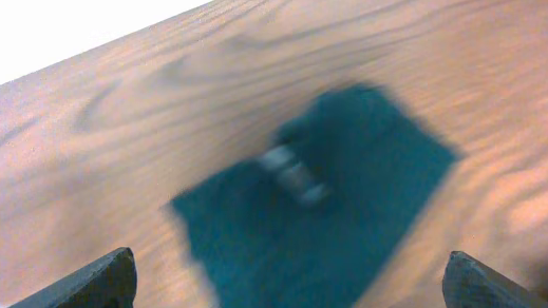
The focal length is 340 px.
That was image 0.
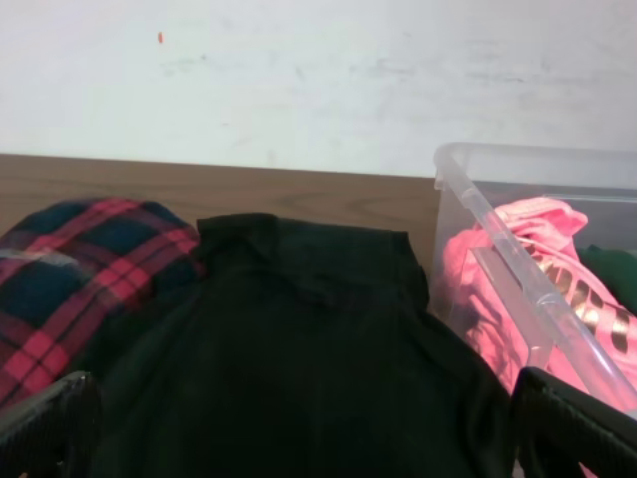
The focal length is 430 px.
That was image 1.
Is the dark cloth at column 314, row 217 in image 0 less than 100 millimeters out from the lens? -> no
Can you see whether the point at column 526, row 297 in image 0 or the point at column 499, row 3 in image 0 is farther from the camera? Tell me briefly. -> Farther: the point at column 499, row 3 in image 0
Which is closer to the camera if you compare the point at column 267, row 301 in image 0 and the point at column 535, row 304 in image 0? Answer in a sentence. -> The point at column 535, row 304 in image 0 is closer to the camera.
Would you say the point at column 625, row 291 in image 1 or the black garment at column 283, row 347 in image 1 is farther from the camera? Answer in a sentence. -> That would be the point at column 625, row 291 in image 1.
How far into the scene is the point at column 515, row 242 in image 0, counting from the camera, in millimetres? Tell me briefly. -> Depth: 246 millimeters.
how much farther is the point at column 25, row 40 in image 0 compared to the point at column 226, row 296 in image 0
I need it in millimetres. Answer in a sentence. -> It's 81 millimeters farther away.
